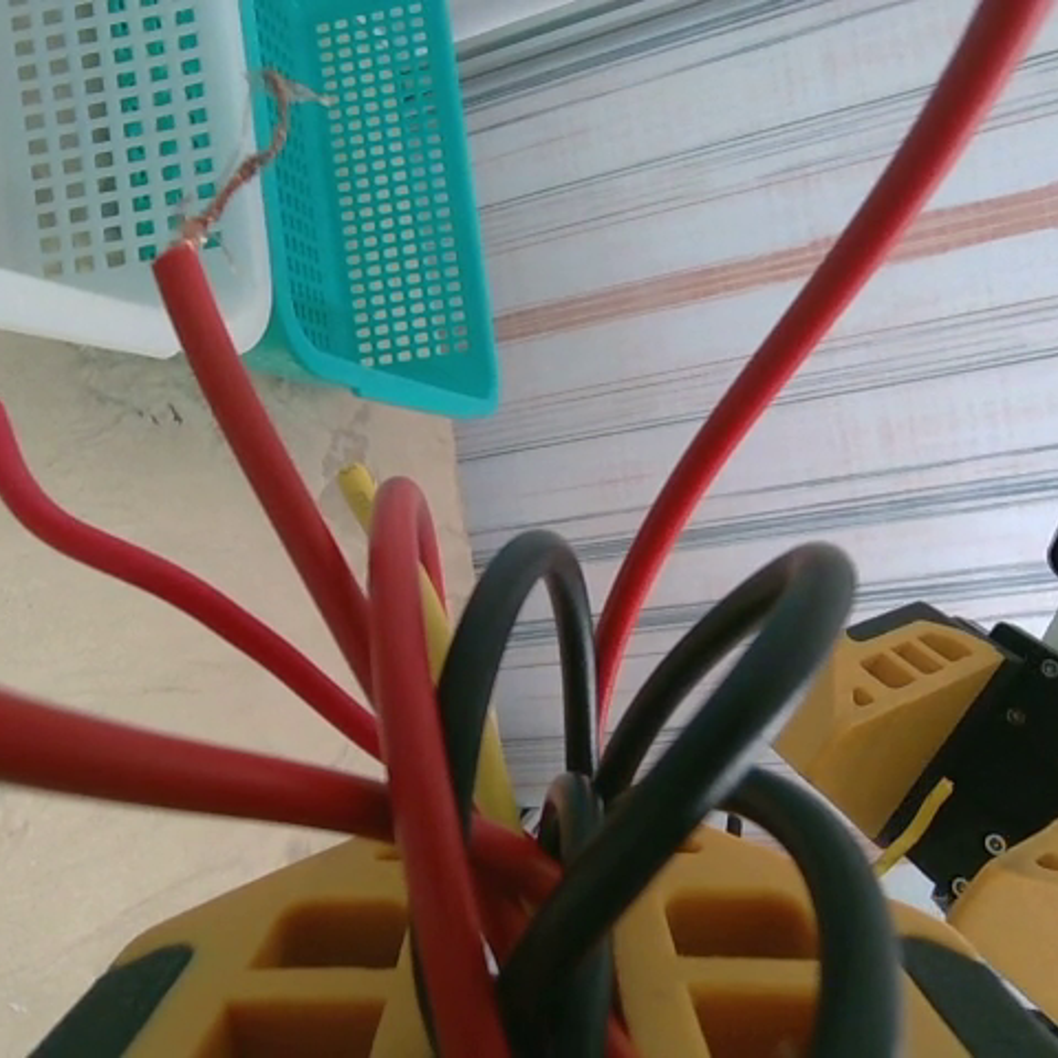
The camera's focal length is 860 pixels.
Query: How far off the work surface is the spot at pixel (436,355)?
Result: ~6.9 cm
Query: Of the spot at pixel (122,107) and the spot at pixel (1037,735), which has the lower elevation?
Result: The spot at pixel (122,107)
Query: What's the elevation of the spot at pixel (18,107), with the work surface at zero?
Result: ~1.7 cm
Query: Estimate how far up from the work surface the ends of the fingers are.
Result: ~27.2 cm
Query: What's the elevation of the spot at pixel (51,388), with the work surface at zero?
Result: ~0.0 cm
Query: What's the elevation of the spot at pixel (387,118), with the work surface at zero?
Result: ~5.6 cm
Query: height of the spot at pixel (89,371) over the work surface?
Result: ~0.0 cm
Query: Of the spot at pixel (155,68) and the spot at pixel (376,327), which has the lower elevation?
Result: The spot at pixel (376,327)
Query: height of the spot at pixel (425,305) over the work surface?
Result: ~6.6 cm
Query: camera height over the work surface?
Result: ~30.6 cm
